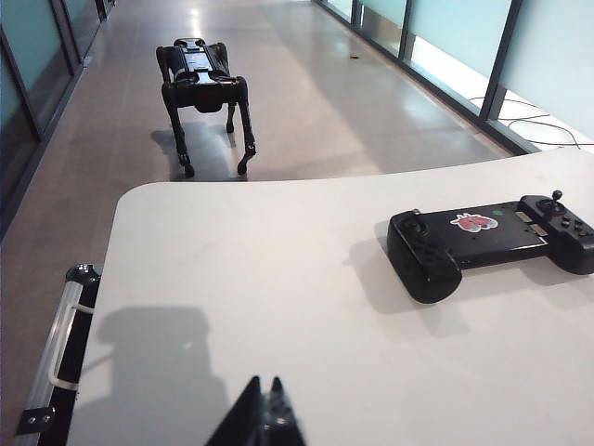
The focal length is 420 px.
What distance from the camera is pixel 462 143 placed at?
7.407 feet

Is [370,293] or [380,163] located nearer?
[370,293]

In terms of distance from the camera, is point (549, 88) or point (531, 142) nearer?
point (549, 88)

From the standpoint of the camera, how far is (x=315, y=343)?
1.225ft

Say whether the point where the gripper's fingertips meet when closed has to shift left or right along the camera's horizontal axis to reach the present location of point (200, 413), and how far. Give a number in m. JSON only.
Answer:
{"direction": "left", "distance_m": 0.070}

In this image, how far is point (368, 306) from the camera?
410 millimetres

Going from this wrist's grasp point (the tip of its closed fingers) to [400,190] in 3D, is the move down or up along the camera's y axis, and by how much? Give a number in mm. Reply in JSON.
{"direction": "up", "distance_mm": 83}

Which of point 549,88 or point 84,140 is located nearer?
point 549,88

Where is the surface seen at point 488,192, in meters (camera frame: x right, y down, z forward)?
(0.250, -0.043, 0.577)

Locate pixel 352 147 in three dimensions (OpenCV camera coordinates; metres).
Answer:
(0.245, -0.399, 2.184)

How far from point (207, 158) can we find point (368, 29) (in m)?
2.488

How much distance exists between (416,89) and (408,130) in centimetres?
66.3

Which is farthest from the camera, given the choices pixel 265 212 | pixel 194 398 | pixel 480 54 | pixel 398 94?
pixel 398 94

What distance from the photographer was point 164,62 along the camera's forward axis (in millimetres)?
1924

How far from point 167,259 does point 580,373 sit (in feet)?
1.319

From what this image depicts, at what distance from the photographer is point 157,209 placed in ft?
1.712

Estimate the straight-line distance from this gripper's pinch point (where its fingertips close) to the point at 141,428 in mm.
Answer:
264

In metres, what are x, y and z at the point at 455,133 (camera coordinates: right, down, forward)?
(0.836, -0.505, 2.352)

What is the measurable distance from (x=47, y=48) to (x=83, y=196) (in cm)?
120.0

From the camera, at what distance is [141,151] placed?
2093mm

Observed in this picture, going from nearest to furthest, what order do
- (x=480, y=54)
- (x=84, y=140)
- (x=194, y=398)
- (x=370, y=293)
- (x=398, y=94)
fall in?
(x=194, y=398) < (x=370, y=293) < (x=84, y=140) < (x=480, y=54) < (x=398, y=94)

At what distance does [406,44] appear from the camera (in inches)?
124.39

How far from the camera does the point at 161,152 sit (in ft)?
6.852

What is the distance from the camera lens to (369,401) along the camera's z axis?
331 millimetres

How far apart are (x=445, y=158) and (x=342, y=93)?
0.977 meters

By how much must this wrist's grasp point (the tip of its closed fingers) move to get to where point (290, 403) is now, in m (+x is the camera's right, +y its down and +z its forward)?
(-0.002, 0.101, 0.233)

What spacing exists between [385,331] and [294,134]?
1994mm
